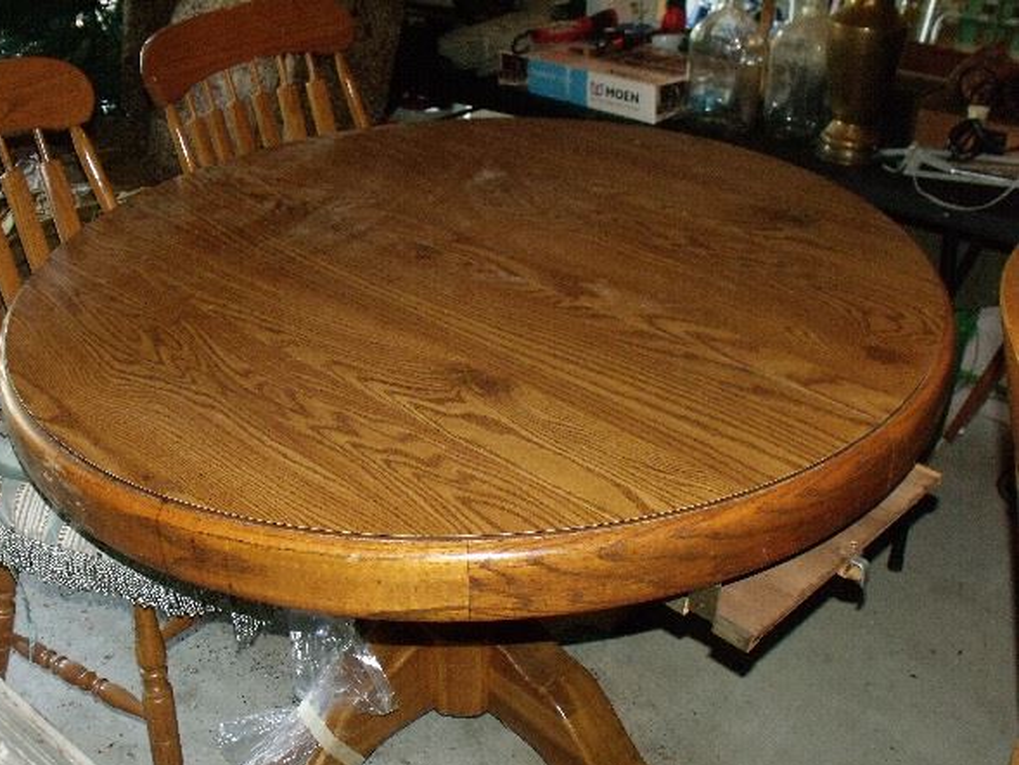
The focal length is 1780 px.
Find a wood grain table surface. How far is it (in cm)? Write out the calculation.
Position in the image: (476, 404)
Opposite edges: (6, 417), (947, 383)
Apparent size = sqrt((947 - 6)^2 + (417 - 383)^2) = 942 px
Actual size: about 108.0 cm
Distance = focal length * actual size / apparent size = 1780 * 108.0 / 942 = 204.1 cm
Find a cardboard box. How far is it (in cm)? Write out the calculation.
Position in the image: (613, 80)
Opposite edges: (528, 71), (685, 89)
Apparent size = sqrt((685 - 528)^2 + (89 - 71)^2) = 158 px
Actual size: about 28.5 cm
Distance = focal length * actual size / apparent size = 1780 * 28.5 / 158 = 321.1 cm
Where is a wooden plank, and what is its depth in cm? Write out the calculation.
Position in the image: (808, 568)
Opposite edges: (717, 634), (938, 475)
Apparent size = sqrt((938 - 717)^2 + (634 - 475)^2) = 272 px
Actual size: about 30.1 cm
Distance = focal length * actual size / apparent size = 1780 * 30.1 / 272 = 197.0 cm
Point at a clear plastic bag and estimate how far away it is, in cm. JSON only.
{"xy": [303, 722], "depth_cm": 254.1}
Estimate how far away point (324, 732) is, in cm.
251.5
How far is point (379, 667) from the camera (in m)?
2.536
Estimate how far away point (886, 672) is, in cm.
275.3
